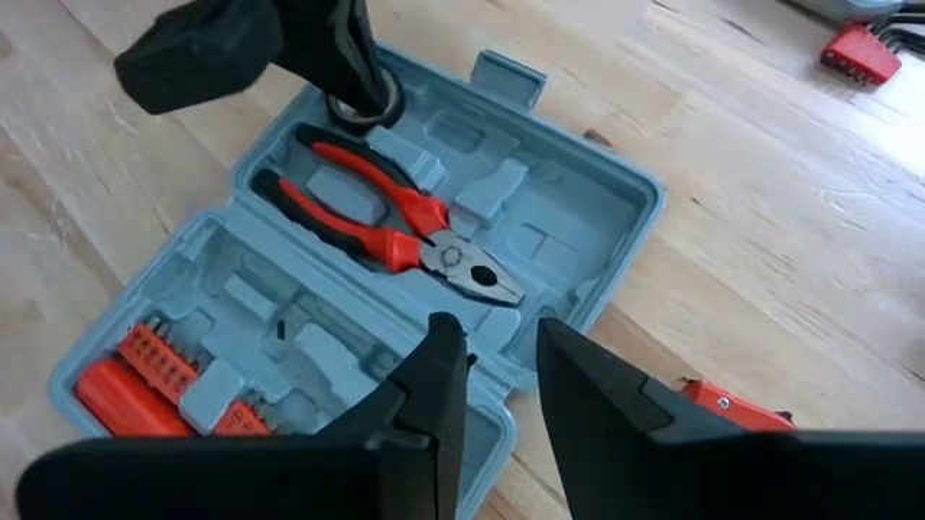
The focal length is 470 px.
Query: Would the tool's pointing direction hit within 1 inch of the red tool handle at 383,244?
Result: No.
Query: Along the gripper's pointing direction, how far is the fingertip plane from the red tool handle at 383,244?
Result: ~12.7 centimeters.
